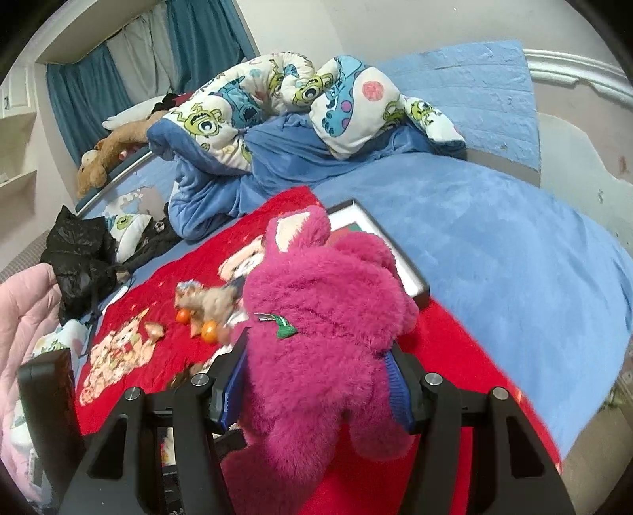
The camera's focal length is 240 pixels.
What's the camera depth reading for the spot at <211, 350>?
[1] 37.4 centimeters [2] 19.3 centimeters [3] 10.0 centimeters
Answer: [1]
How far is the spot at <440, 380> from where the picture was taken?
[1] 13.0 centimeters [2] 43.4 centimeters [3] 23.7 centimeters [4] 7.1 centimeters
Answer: [4]
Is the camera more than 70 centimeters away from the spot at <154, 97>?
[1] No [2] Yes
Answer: [2]
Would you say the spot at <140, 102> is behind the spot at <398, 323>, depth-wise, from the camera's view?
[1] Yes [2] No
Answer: [1]
